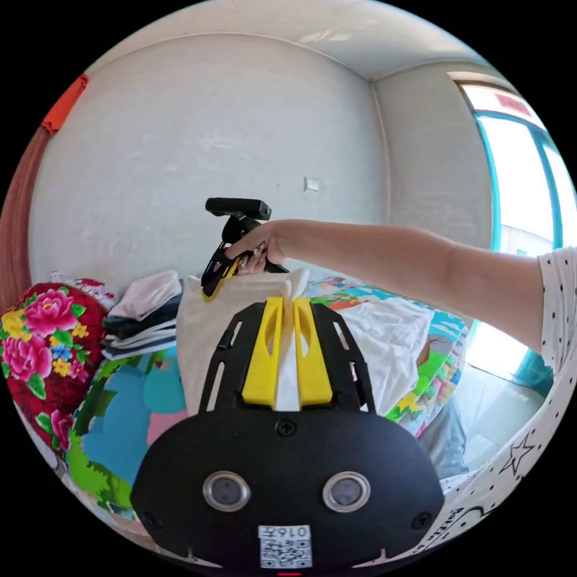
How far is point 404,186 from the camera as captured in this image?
4.763 ft

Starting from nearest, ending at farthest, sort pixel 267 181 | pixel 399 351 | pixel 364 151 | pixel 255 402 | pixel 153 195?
pixel 255 402 < pixel 399 351 < pixel 153 195 < pixel 267 181 < pixel 364 151

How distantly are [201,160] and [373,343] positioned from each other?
133.1 cm

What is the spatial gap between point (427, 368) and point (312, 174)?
1.44m

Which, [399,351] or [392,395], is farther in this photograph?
[399,351]

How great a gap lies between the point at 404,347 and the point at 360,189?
1607 mm

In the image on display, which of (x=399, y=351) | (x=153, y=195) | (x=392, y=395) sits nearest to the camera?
(x=392, y=395)

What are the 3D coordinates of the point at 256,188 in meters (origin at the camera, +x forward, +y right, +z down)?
(1.014, -0.230, -0.722)

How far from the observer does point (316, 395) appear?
0.06 m

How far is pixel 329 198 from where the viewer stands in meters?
1.30

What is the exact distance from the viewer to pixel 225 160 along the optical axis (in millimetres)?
846

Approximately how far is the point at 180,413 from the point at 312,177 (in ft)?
5.20

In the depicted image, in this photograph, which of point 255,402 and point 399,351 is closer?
point 255,402

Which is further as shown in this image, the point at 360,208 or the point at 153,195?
the point at 360,208

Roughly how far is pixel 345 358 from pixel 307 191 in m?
1.40

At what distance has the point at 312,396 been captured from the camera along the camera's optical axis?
0.06 metres

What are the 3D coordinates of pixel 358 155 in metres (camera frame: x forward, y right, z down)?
(1.296, 0.691, -1.405)

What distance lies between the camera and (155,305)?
0.56 m

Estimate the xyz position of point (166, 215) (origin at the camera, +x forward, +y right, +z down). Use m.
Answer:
(0.803, -0.754, -0.479)

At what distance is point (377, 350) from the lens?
469 mm

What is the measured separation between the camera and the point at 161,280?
27.73 inches

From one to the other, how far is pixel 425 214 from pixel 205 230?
6.848 feet

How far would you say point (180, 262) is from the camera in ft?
3.07
